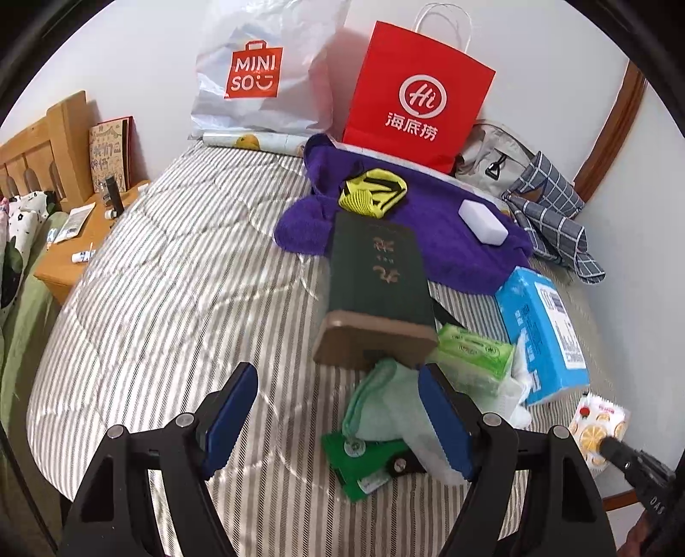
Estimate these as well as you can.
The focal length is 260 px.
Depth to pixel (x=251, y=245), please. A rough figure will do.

26 cm

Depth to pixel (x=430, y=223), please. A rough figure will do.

36 cm

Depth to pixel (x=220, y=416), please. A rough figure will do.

7 cm

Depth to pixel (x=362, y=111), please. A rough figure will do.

38 cm

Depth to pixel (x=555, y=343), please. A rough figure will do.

20 cm

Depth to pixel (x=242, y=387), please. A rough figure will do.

9 cm

